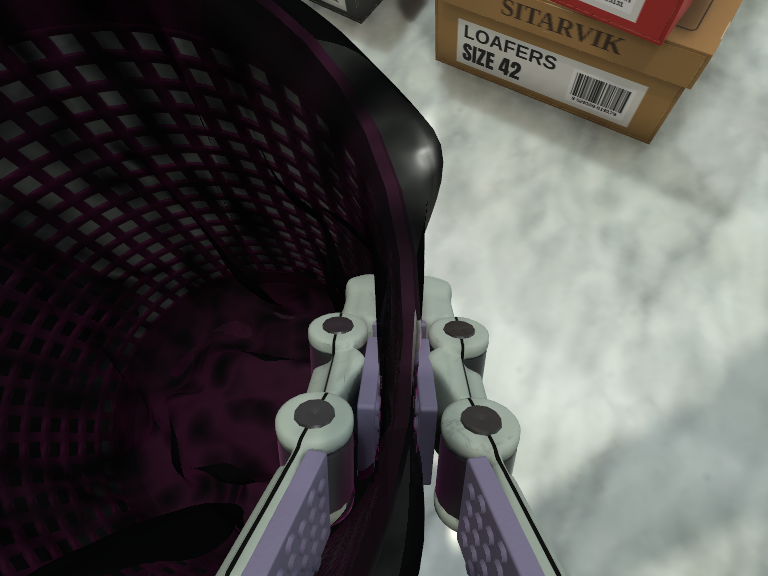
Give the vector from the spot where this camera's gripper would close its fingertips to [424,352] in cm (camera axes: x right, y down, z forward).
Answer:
(0.6, 0.1, -2.6)

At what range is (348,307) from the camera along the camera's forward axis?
13.3 centimetres

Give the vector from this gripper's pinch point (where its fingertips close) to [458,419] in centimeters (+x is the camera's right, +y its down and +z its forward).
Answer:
(1.0, 1.1, -4.7)

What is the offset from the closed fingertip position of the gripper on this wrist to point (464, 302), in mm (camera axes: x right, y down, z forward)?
(69, -1, 300)

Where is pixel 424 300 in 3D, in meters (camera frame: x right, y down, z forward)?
(0.011, 0.003, 0.134)

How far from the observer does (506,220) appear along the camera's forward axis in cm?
46.4

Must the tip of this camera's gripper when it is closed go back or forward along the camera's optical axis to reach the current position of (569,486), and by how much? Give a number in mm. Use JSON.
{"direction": "forward", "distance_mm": 238}

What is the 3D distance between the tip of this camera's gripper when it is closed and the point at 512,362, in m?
0.300

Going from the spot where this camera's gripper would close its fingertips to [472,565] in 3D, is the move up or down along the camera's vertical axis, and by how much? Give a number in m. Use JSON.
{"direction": "down", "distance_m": 0.035}

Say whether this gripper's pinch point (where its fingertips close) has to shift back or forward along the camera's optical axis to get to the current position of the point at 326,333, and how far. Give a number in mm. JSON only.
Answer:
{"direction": "back", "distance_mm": 21}

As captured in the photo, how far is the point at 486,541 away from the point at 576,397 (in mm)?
357

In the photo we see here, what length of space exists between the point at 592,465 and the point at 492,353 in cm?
11.5

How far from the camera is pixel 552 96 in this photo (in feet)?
1.620

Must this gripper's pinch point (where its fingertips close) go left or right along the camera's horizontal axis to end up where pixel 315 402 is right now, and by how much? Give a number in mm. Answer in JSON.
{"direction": "left", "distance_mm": 17}

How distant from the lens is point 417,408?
0.099 meters

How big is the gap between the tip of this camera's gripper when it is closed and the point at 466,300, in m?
0.309

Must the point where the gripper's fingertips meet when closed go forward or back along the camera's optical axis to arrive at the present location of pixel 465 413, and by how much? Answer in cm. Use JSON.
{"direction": "back", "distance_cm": 4.6}

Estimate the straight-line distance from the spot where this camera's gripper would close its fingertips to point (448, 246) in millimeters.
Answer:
331

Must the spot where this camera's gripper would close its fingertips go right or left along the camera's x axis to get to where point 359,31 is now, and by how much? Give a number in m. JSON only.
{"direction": "left", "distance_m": 0.033}

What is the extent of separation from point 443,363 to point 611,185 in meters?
0.426
